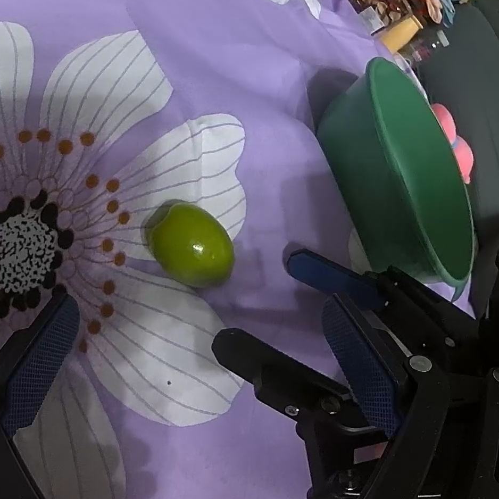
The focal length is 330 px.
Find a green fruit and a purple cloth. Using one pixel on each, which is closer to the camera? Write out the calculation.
Green fruit: pixel (192, 244), depth ≈ 14.0 cm
Purple cloth: pixel (109, 0), depth ≈ 17.8 cm
Comparison: 14.0 < 17.8
Closer to the camera: green fruit
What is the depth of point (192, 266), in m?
0.14
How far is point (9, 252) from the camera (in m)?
0.11
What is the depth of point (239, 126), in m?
0.17
